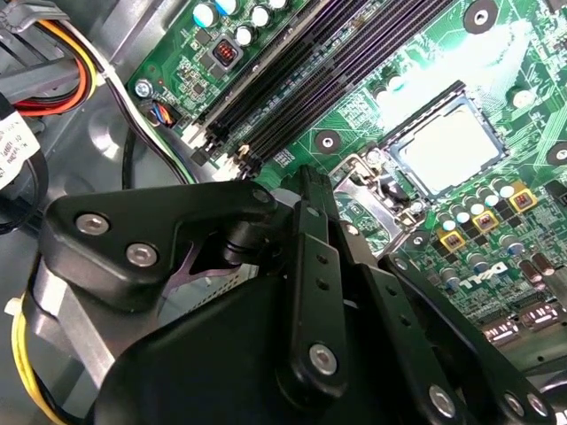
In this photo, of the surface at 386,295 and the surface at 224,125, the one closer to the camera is the surface at 386,295.
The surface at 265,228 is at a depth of 4.3 in.
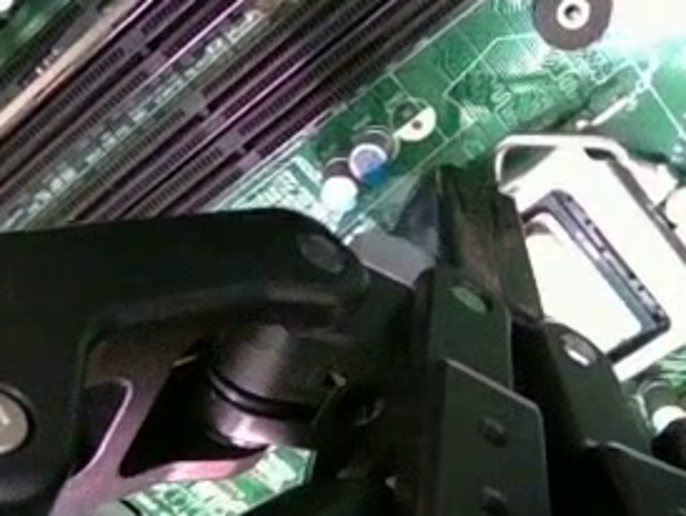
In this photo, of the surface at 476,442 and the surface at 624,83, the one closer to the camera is the surface at 476,442.
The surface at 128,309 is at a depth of 3.6 in.
